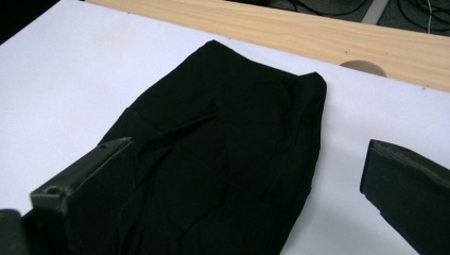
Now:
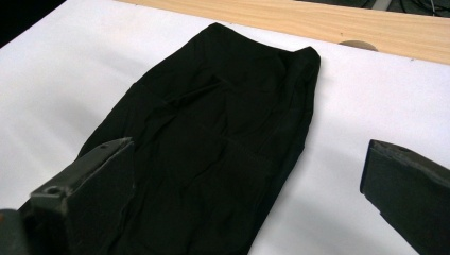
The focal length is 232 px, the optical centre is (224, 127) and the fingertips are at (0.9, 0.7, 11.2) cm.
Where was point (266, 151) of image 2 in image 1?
[272, 196]
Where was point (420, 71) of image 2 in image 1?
[433, 102]
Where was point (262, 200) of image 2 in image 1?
[268, 252]
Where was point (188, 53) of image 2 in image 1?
[184, 74]
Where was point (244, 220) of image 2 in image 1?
out of view
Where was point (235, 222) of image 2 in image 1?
out of view
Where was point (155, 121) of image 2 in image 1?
[150, 155]
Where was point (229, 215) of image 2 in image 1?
out of view
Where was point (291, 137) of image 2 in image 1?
[297, 180]
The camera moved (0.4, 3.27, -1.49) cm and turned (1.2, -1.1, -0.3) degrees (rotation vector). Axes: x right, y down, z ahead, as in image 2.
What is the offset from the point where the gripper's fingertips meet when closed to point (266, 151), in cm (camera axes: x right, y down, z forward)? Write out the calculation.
Same point in image 1: (272, 196)
Lens distortion: small
Corrected for the turn = (272, 196) rotated by (-1.2, 1.1, 0.3) degrees = (277, 202)
Shift in y = 202 − 151 = 51 px
Pixels from centre = 202 − 127 = 75 px
Depth = (focal length × move down − pixels from centre × move ahead) ÷ shift = (232 × 3.27 − 75 × (-1.49)) ÷ 51 = (758.64 − (-111.75)) ÷ 51 = 870.39 ÷ 51 = 17.1 cm
Right of the camera = (x − centre x) × depth ÷ focal length = (266 − 224) × 17.1 ÷ 232 = 3.1 cm
Down from the camera = (y − centre y) × depth ÷ focal length = (151 − 127) × 17.1 ÷ 232 = 1.8 cm
Offset = (right, down, depth) − fingertips = (3.1, 1.8, 17.1) − (0.9, 0.7, 11.2) = (2.2, 1.1, 5.9) cm
Is that point where the fingertips would close? no
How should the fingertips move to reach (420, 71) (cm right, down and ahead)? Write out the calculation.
Same point in image 1: (433, 102)
Lens distortion: small
Corrected for the turn = (433, 102) rotated by (-1.2, 1.1, 0.3) degrees = (441, 108)
Shift in y = 108 − 71 = 37 px
Pixels from centre = 108 − 127 = -19 px
Depth = (focal length × move down − pixels from centre × move ahead) ÷ shift = (232 × 3.27 − (-19) × (-1.49)) ÷ 37 = (758.64 − 28.31) ÷ 37 = 730.33 ÷ 37 = 19.7 cm
Right of the camera ≈ 16.9 cm
Down from the camera ≈ -4.8 cm
Offset = (right, down, depth) − fingertips = (16.9, -4.8, 19.7) − (0.9, 0.7, 11.2) = (16.0, -5.5, 8.5) cm
Is that point where the fingertips would close? no
